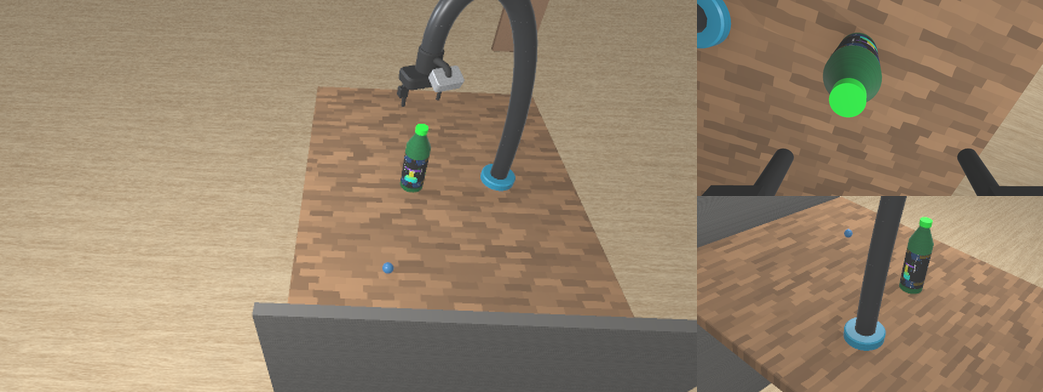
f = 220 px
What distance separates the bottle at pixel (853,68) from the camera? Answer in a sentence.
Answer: The picture puts the bottle at pixel (853,68) at a depth of 20.2 cm.
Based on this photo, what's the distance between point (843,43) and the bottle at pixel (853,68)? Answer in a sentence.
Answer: Taking depth into account, point (843,43) and the bottle at pixel (853,68) are 7.6 cm apart.
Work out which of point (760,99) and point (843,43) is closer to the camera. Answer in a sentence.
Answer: Between point (760,99) and point (843,43), the one more in the foreground is point (843,43).
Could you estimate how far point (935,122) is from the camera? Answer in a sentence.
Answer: Seen from the camera, point (935,122) lies at a depth of 40.8 cm.
